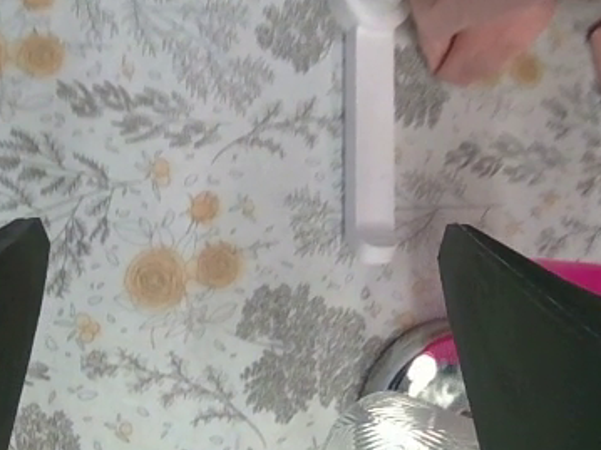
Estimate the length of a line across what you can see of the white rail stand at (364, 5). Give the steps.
Actual size ≈ 4.8 cm
Opposite edges: (332, 7), (403, 4)
Size in pixels = √((403 − 332)² + (7 − 4)²) = 71 px
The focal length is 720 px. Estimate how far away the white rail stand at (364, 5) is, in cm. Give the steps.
Depth = focal length × actual size / size in pixels = 720 × 4.8 / 71 = 48.7 cm
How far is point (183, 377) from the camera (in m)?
0.46
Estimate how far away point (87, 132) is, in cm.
45.8
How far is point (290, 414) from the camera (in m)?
0.47
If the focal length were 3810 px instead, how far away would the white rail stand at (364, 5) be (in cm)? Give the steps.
Depth = focal length × actual size / size in pixels = 3810 × 4.8 / 71 = 257.6 cm
